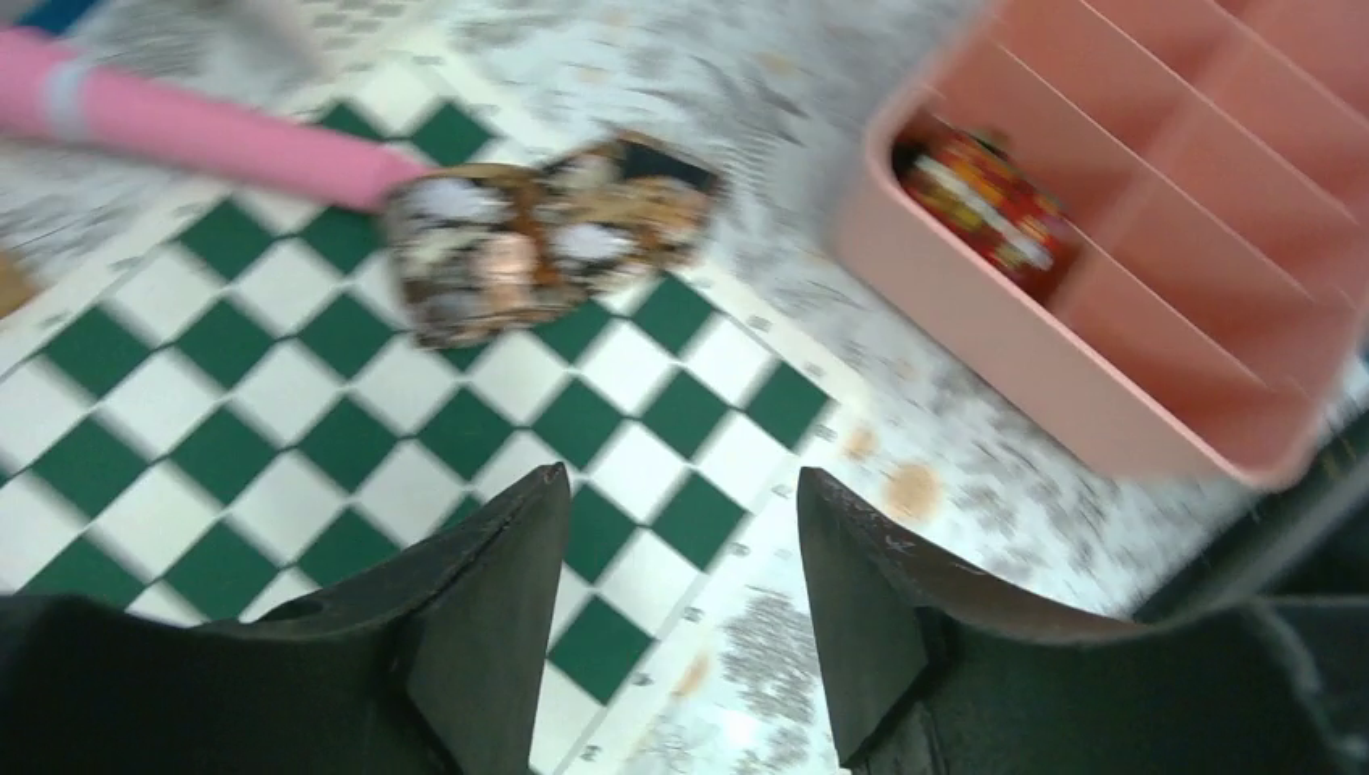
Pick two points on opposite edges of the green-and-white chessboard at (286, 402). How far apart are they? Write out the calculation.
True span ≈ 34.9 cm
Edges: (21, 312), (750, 561)
Span in the image = √((750 - 21)² + (561 - 312)²) = 770 px
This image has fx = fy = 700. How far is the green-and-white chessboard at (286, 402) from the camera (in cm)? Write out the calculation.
Distance from the camera = focal length · true span / span in the image = 700 · 34.9 / 770 = 31.7 cm
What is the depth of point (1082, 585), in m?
0.359
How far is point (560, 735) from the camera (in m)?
0.303
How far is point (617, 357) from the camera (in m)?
0.347
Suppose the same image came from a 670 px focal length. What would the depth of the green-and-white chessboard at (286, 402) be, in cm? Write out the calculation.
Distance from the camera = focal length · true span / span in the image = 670 · 34.9 / 770 = 30.4 cm
